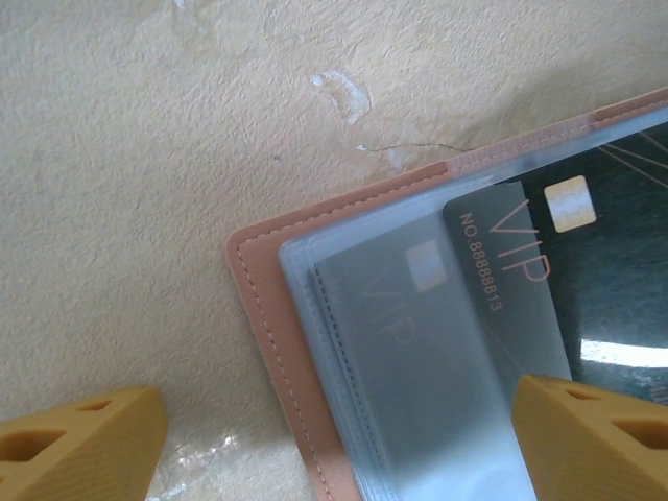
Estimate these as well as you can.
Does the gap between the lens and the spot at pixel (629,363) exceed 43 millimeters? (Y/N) Y
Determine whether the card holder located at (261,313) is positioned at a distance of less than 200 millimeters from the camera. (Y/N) Y
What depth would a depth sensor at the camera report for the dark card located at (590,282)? 103 millimeters
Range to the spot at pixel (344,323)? 94 millimeters
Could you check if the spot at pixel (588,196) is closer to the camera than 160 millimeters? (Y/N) Y
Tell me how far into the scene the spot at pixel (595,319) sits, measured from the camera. 104 millimeters
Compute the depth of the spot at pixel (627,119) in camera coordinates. 113 millimeters
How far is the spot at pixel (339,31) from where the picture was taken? 95 millimeters
